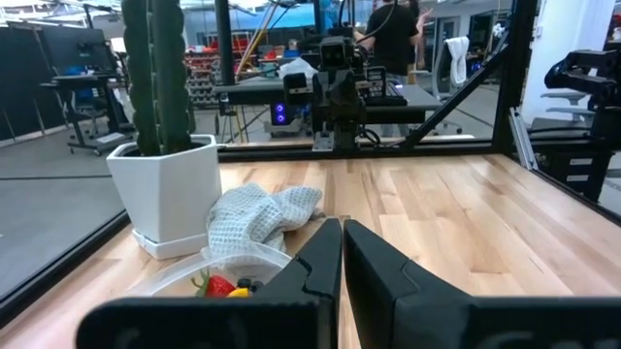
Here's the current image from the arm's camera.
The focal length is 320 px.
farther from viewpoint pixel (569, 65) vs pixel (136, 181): pixel (569, 65)
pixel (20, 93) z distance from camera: 146.1in
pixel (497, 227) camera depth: 18.1in
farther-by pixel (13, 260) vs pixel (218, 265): 58.9in
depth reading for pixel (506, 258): 15.5in
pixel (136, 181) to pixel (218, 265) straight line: 6.0in
